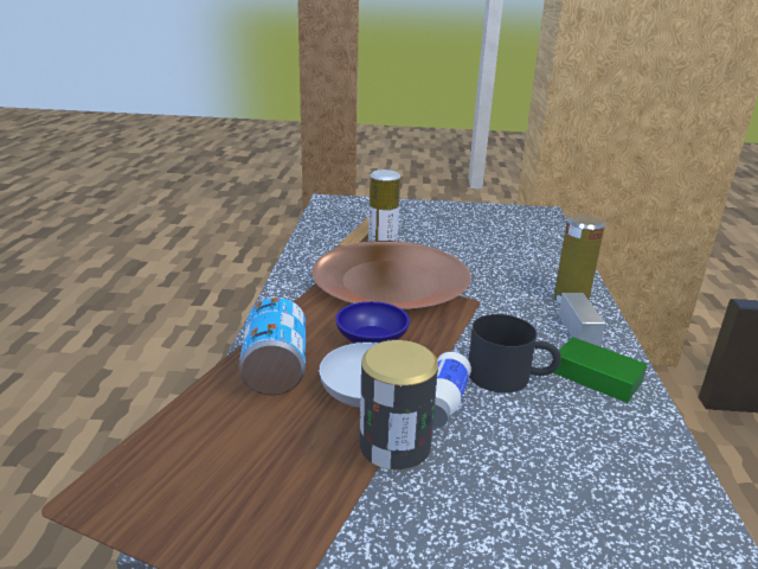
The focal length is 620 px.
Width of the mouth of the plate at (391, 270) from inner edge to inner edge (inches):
10
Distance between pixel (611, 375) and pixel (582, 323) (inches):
4
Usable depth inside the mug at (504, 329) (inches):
2
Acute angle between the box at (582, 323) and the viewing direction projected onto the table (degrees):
3
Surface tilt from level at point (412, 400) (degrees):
90
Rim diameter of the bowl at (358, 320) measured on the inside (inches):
4
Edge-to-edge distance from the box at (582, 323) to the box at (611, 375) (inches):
1
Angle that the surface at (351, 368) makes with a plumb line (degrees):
88
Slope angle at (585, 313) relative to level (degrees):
1
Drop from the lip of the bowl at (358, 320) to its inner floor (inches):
1
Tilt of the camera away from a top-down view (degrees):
64
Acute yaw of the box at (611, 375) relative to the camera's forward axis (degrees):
53
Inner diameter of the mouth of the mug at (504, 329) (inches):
3
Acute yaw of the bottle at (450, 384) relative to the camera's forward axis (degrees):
17
